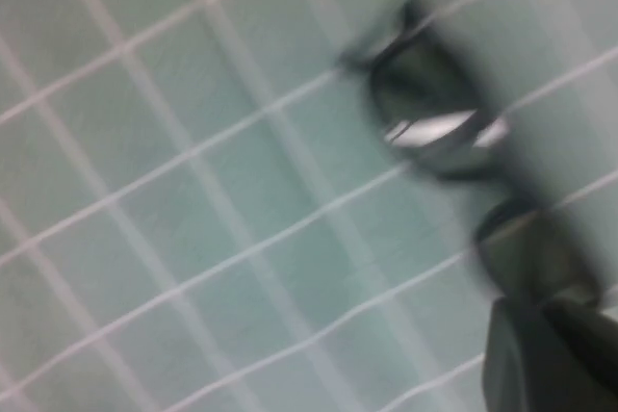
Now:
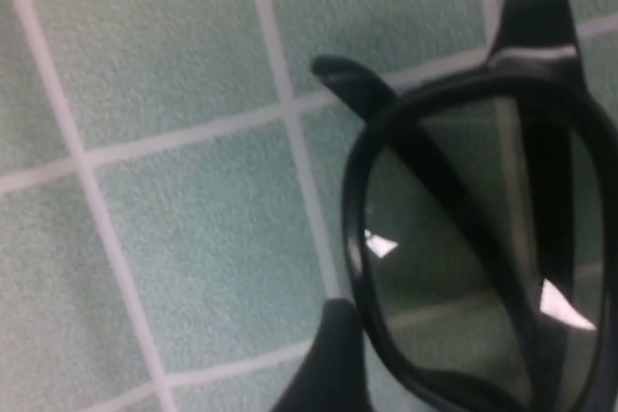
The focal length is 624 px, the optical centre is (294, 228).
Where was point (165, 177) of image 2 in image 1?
[324, 98]
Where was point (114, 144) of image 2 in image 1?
[299, 89]
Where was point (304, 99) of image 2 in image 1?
[380, 43]
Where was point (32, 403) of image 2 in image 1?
[287, 226]
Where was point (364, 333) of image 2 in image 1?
on the gripper
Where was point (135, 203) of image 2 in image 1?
[313, 115]
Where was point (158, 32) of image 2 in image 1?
[308, 32]
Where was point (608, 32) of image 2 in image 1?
out of view
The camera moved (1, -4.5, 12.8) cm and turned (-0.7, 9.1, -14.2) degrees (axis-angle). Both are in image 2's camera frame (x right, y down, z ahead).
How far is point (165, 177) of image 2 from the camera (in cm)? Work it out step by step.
In image 1: (324, 98)
Lens distortion: small
Without the rotation = (324, 98) rotated by (0.7, -9.1, 14.2) degrees = (258, 89)
Parallax in x = 258 - 165 = 93 px
Pixels from centre = 258 - 294 = -36 px
Depth = (focal length * move right - pixels from centre * move ahead) / parallax = (624 * 1 - (-36) * 12.8) / 93 = (624 - (-460.8)) / 93 = 1084.8 / 93 = 11.7 cm
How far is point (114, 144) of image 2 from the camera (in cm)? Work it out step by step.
In image 1: (299, 89)
Lens distortion: small
Without the rotation = (299, 89) rotated by (0.7, -9.1, 14.2) degrees = (236, 73)
Parallax in x = 236 - 114 = 122 px
Pixels from centre = 236 - 294 = -58 px
Depth = (focal length * move right - pixels from centre * move ahead) / parallax = (624 * 1 - (-58) * 12.8) / 122 = (624 - (-742.4)) / 122 = 1366.4 / 122 = 11.2 cm
